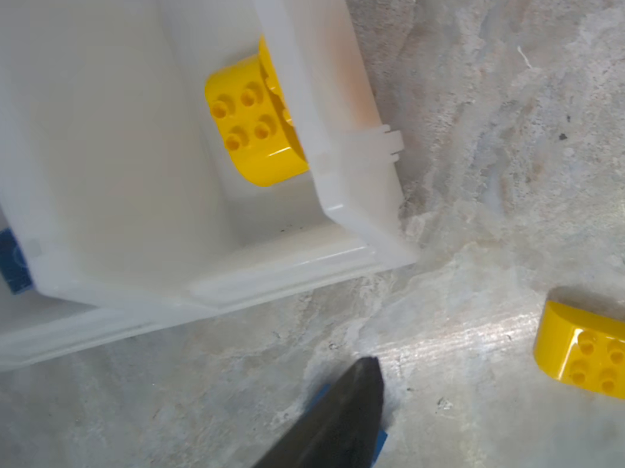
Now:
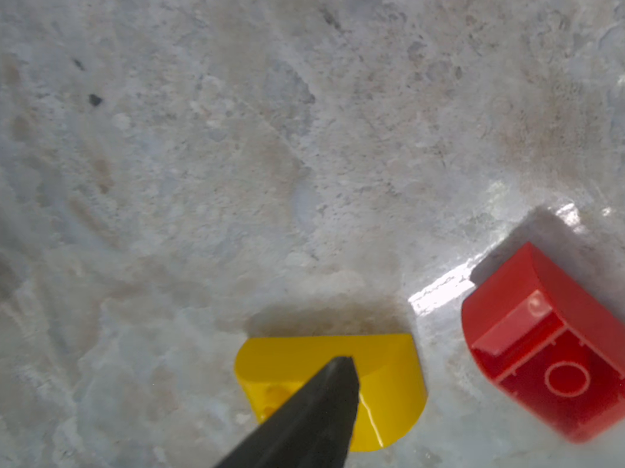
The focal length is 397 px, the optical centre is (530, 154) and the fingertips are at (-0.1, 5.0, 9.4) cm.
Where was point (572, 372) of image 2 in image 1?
out of view
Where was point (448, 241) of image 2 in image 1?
out of view
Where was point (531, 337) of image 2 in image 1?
out of view
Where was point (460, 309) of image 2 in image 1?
out of view
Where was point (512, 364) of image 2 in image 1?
out of view
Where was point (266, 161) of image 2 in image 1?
out of view
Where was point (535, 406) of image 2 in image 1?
out of view
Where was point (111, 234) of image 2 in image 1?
[510, 205]
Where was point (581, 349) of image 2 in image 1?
out of view
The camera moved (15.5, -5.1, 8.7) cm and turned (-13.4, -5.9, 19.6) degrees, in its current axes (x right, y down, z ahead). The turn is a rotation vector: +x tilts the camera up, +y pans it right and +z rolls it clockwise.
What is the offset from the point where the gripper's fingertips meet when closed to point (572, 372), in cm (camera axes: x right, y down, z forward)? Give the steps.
Match in image 1: out of view, so can't triangulate
Depth by eye ~ 11.8 cm
Right of the camera ~ 1.3 cm
Down from the camera ~ 6.1 cm
From the fingertips = (right, down, depth) - fingertips = (1.3, 6.1, 11.8) - (-0.1, 5.0, 9.4) = (1.4, 1.1, 2.4) cm
Is that point where the fingertips would close? no
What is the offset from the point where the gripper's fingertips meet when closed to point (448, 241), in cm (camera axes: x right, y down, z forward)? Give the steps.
Match in image 1: out of view, so can't triangulate
Depth by eye ~ 12.6 cm
Right of the camera ~ -2.6 cm
Down from the camera ~ 2.6 cm
From the fingertips = (right, down, depth) - fingertips = (-2.6, 2.6, 12.6) - (-0.1, 5.0, 9.4) = (-2.5, -2.4, 3.2) cm
Is that point where the fingertips would close? no
